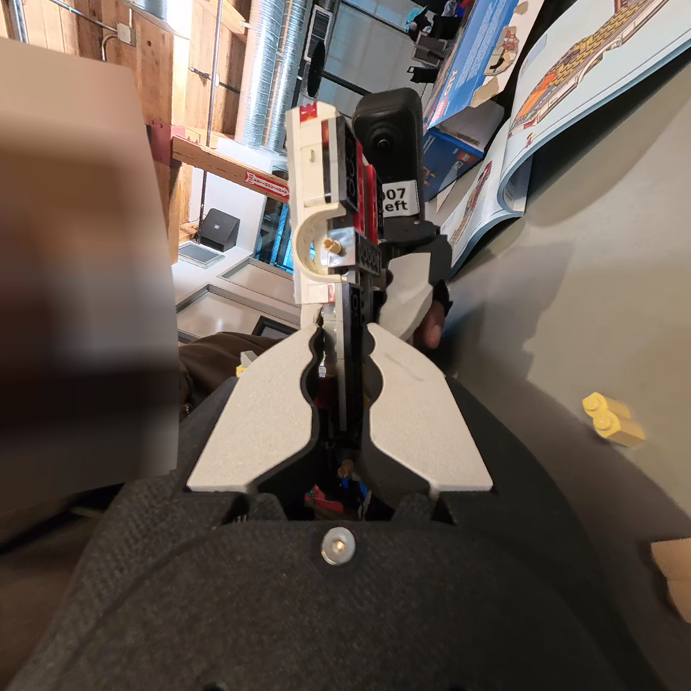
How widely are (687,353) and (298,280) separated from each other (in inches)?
5.38

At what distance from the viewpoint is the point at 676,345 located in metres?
0.094

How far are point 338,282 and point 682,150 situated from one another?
0.484ft

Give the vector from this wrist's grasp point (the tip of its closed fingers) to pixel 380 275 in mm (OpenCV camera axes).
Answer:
(19, -28, 5)

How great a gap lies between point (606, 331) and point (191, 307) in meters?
3.680

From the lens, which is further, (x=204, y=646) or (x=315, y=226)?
(x=315, y=226)

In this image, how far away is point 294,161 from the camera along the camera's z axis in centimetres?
11.8

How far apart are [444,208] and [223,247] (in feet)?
14.510

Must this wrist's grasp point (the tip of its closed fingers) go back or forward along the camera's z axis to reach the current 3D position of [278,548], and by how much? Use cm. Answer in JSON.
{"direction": "back", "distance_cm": 9.5}

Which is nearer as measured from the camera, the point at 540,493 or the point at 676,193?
the point at 540,493

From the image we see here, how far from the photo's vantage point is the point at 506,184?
214 millimetres

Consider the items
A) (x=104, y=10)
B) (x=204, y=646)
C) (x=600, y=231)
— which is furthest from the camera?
(x=104, y=10)

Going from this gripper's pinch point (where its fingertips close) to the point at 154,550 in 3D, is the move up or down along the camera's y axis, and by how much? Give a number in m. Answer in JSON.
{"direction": "down", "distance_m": 0.046}

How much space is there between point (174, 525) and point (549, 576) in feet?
0.224

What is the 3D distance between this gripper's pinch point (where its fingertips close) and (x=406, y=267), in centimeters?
7.0

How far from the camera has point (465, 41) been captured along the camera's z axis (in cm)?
31.4

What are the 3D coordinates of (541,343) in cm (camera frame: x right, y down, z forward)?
(10.3, -0.1, 15.2)

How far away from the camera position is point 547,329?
15.0cm

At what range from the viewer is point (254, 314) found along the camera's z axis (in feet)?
11.451

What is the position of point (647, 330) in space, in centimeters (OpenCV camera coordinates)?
(10.9, -0.6, 10.4)

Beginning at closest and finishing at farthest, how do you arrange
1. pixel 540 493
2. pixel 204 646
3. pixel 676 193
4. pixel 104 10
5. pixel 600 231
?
pixel 204 646, pixel 540 493, pixel 676 193, pixel 600 231, pixel 104 10

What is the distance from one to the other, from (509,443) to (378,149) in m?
0.207

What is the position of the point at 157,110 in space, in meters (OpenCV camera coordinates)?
(-1.685, -2.104, 2.593)

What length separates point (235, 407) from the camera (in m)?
0.083

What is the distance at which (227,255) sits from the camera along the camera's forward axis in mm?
4213

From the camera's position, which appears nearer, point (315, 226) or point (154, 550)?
point (154, 550)

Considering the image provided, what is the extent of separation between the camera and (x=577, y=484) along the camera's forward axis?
10.8cm
